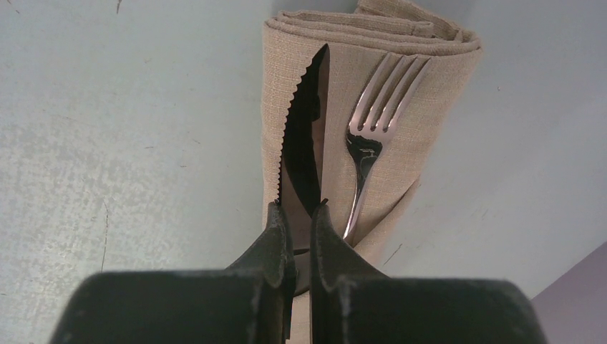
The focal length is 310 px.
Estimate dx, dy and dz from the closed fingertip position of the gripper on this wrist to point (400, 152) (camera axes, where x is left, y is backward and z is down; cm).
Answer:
(-5.6, -2.8, -2.8)

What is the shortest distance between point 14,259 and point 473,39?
0.272 metres

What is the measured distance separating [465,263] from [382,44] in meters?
0.241

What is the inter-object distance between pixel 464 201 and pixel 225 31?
208mm

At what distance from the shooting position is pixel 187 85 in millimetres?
146

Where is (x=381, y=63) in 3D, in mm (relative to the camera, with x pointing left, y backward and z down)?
(-35, -140, -50)

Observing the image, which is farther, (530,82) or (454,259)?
(454,259)

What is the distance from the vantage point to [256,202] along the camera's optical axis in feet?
0.633

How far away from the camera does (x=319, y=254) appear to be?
8.5 centimetres

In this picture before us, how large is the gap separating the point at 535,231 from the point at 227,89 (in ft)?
1.006

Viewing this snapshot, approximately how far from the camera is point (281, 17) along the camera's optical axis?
129mm

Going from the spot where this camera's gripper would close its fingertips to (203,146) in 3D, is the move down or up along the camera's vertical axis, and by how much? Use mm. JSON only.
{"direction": "up", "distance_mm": 31}

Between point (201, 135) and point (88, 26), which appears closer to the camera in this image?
point (88, 26)

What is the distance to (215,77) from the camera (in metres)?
0.147

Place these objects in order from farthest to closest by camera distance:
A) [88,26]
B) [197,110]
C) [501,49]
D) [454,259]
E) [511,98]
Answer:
1. [454,259]
2. [511,98]
3. [501,49]
4. [197,110]
5. [88,26]

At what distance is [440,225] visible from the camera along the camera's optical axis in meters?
0.249

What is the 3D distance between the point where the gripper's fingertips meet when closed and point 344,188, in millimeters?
43

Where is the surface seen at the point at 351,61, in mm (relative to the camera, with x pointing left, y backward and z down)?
(-20, -136, -49)

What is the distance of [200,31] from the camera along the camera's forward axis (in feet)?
0.442

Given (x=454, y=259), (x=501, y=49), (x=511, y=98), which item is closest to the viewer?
(x=501, y=49)

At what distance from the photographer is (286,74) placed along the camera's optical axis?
0.428 feet

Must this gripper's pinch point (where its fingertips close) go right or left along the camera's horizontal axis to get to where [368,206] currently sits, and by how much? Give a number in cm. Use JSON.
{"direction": "right", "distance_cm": 4.1}

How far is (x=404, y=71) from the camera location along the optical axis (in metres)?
0.145

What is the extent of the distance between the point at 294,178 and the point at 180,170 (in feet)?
0.236

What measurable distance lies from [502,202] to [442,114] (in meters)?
0.133

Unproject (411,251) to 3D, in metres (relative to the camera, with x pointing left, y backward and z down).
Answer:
(-0.089, -0.259, 0.066)

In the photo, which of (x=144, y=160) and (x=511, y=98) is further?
(x=511, y=98)
